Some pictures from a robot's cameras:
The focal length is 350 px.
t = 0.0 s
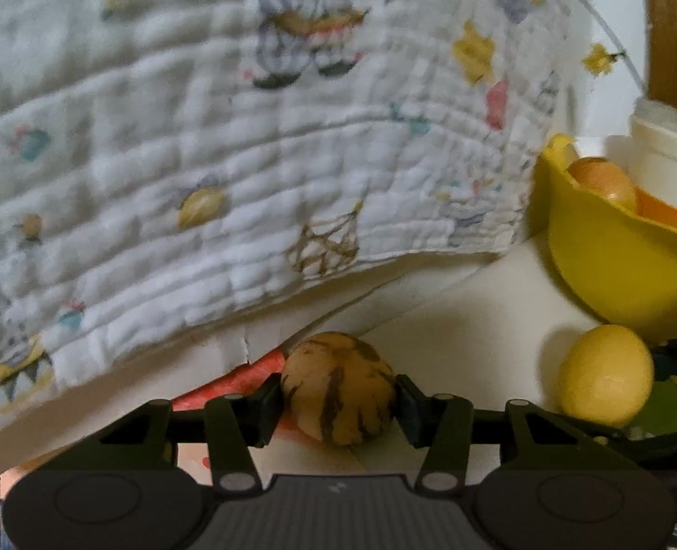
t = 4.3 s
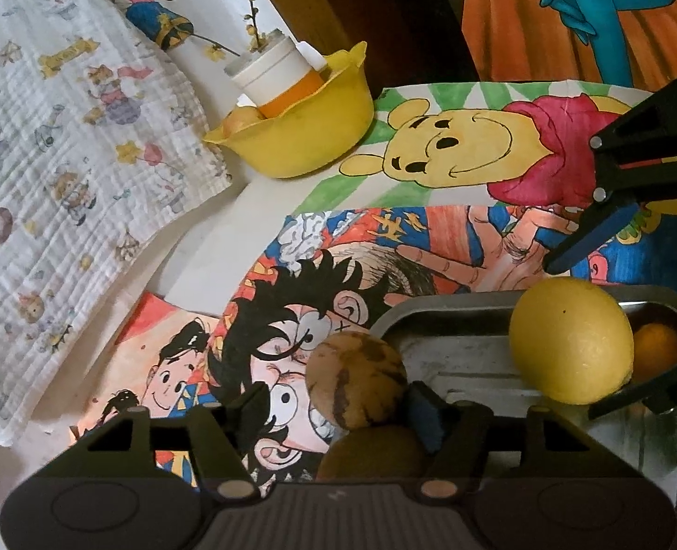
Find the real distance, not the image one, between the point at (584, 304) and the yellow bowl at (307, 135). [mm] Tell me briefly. Roughly 308 millimetres in a straight line.
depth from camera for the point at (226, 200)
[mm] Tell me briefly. 453 millimetres from the camera.
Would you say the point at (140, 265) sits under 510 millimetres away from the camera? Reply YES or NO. YES
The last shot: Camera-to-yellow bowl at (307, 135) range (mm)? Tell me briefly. 344 millimetres, roughly.
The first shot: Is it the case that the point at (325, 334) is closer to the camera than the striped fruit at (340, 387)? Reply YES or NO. NO
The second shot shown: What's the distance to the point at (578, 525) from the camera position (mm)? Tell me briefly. The point at (578, 525) sits about 35 millimetres away.
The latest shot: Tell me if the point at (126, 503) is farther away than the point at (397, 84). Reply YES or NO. NO
